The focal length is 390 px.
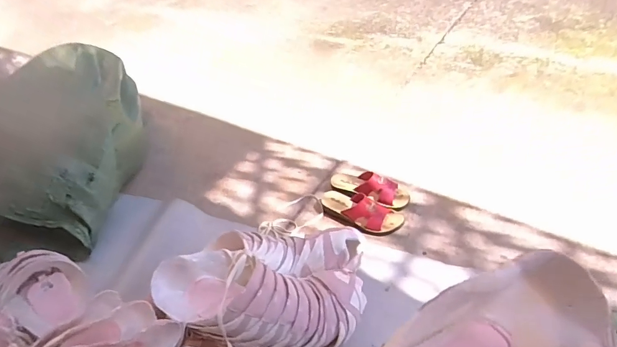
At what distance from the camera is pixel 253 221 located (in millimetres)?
1084

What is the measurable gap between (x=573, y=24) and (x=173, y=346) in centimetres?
208.4

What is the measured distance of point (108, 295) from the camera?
0.69 m

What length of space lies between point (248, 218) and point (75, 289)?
45.1 cm

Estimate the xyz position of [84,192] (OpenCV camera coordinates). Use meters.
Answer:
(-0.585, 0.050, 1.009)

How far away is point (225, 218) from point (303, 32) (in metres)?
1.28

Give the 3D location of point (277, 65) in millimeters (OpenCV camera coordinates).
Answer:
(-155, -544, 1943)

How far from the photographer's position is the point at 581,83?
1484 millimetres

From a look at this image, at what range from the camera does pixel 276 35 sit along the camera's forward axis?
80.71 inches

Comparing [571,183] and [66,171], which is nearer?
[66,171]

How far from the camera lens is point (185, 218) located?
1086mm

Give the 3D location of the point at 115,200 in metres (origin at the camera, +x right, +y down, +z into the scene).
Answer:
(-0.555, 0.078, 1.107)

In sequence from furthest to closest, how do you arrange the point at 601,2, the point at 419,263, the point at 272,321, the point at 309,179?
the point at 601,2 → the point at 309,179 → the point at 419,263 → the point at 272,321

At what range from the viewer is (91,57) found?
4.407 feet

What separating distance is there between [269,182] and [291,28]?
116.9 cm

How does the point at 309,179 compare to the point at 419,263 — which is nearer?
the point at 419,263

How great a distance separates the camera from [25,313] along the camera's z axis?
2.790 feet

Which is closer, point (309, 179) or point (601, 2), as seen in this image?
point (309, 179)

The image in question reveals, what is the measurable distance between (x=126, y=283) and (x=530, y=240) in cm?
101.1

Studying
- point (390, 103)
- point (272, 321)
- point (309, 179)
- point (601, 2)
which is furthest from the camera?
point (601, 2)

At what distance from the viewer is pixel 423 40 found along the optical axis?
71.14 inches

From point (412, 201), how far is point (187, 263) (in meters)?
0.63

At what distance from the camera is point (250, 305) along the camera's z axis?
2.156 feet
